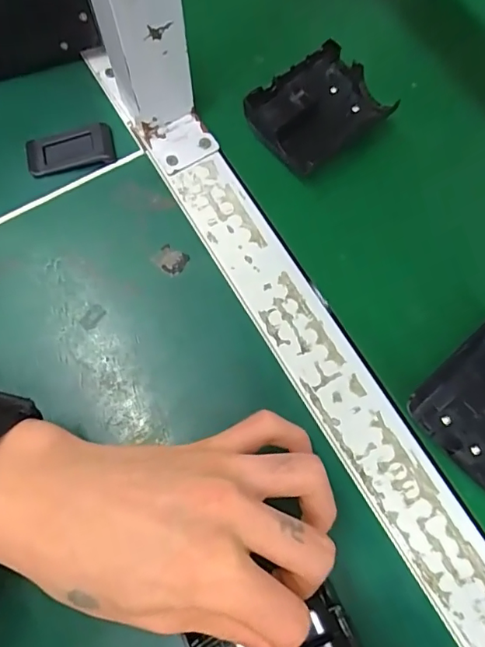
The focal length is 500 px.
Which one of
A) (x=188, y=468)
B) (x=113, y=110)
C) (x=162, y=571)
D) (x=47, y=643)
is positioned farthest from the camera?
(x=113, y=110)

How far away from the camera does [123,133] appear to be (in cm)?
34.2

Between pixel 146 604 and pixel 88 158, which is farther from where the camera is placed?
pixel 88 158

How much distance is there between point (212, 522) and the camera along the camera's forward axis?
0.19 metres

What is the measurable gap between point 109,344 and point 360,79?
238mm

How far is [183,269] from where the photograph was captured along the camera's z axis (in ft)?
1.00

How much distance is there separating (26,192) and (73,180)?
1.20 inches

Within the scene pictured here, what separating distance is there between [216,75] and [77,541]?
48.8 centimetres

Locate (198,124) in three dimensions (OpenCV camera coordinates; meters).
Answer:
(-0.030, -0.134, 0.335)

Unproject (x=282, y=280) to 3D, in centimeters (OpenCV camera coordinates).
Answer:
(2.4, -2.6, 30.5)

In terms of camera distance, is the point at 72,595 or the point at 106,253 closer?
the point at 72,595

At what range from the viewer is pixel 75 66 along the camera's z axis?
13.83 inches

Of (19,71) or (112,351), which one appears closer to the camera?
(112,351)

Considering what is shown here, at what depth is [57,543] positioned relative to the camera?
19.2cm

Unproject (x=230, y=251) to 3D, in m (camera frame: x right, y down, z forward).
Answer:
(-0.007, -0.045, 0.309)

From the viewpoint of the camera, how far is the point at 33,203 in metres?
0.32

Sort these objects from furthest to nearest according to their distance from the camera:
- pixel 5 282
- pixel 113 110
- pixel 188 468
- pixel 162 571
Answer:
pixel 113 110
pixel 5 282
pixel 188 468
pixel 162 571

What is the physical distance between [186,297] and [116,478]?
0.412ft

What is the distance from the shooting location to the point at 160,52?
0.922 ft

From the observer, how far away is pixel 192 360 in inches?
11.40

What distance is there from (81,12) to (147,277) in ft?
0.58

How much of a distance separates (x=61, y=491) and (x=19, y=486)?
0.060 ft

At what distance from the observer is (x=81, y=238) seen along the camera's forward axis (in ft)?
1.02
